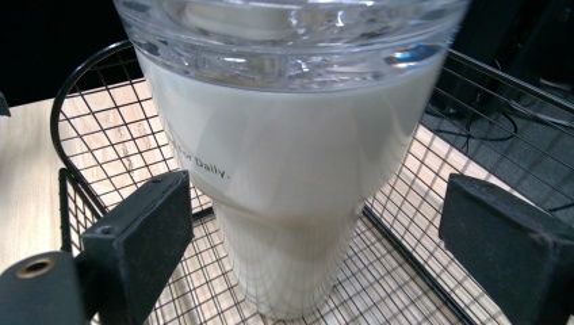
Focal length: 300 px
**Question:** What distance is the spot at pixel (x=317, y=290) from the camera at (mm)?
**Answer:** Roughly 174 millimetres.

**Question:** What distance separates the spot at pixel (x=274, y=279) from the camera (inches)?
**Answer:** Roughly 6.0 inches from the viewpoint.

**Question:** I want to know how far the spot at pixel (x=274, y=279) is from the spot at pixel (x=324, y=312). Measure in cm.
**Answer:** Roughly 8.7 centimetres in a straight line.

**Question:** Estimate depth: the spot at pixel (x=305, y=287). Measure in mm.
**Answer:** Roughly 162 millimetres from the viewpoint.

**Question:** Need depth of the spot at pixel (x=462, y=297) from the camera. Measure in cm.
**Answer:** 22.4 centimetres or so.

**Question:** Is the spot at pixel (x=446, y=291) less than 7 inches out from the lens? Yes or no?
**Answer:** no

